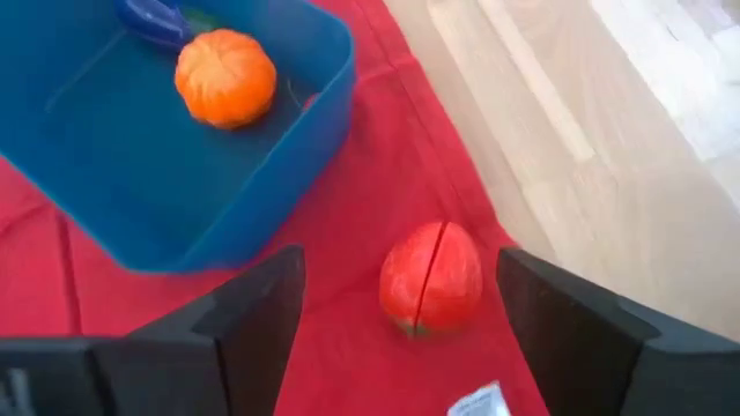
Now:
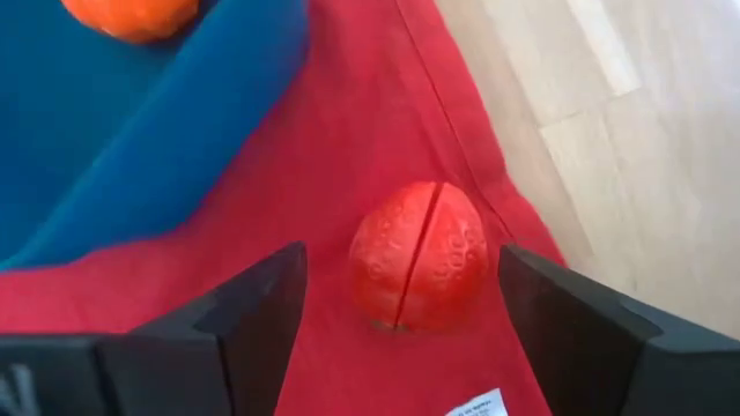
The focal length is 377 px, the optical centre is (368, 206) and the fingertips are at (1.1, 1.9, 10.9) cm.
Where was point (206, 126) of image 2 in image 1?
[285, 185]
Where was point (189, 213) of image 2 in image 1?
[260, 249]
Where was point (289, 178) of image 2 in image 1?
[333, 224]
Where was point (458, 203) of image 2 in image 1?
[459, 236]
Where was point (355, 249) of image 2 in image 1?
[383, 275]
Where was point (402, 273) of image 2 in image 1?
[418, 286]
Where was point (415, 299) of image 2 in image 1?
[428, 304]
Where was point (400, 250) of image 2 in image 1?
[415, 269]
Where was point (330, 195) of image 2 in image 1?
[362, 236]
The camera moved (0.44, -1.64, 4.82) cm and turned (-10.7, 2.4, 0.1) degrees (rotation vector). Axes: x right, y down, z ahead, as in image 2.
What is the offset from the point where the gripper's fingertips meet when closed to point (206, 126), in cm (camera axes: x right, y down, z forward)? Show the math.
Same point in image 1: (285, 185)
Lens distortion: small
Corrected for the turn = (285, 185) rotated by (10.7, -2.4, -0.1) degrees = (265, 112)
Parallax in x = 265 − 206 = 59 px
Pixels from centre = 265 − 368 = -103 px
Depth = (focal length × move right − pixels from centre × move ahead) ÷ parallax = (377 × 0.44 − (-103) × 4.82) ÷ 59 = (165.88 − (-496.46)) ÷ 59 = 662.34 ÷ 59 = 11.2 cm
Right of the camera = (x − centre x) × depth ÷ focal length = (206 − 368) × 11.2 ÷ 377 = -4.8 cm
Down from the camera = (y − centre y) × depth ÷ focal length = (126 − 206) × 11.2 ÷ 377 = -2.4 cm
Offset = (right, down, depth) − fingertips = (-4.8, -2.4, 11.2) − (1.1, 1.9, 10.9) = (-5.9, -4.3, 0.3) cm
If I closed now, would that point be between the fingertips? no
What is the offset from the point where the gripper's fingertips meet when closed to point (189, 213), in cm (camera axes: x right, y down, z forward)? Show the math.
Same point in image 1: (260, 249)
Lens distortion: small
Corrected for the turn = (260, 249) rotated by (10.7, -2.4, -0.1) degrees = (243, 179)
Parallax in x = 243 − 189 = 54 px
Pixels from centre = 243 − 368 = -125 px
Depth = (focal length × move right − pixels from centre × move ahead) ÷ parallax = (377 × 0.44 − (-125) × 4.82) ÷ 54 = (165.88 − (-602.5)) ÷ 54 = 768.38 ÷ 54 = 14.2 cm
Right of the camera = (x − centre x) × depth ÷ focal length = (189 − 368) × 14.2 ÷ 377 = -6.7 cm
Down from the camera = (y − centre y) × depth ÷ focal length = (213 − 206) × 14.2 ÷ 377 = 0.3 cm
Offset = (right, down, depth) − fingertips = (-6.7, 0.3, 14.2) − (1.1, 1.9, 10.9) = (-7.8, -1.6, 3.3) cm
If I closed now, would that point be between the fingertips? no
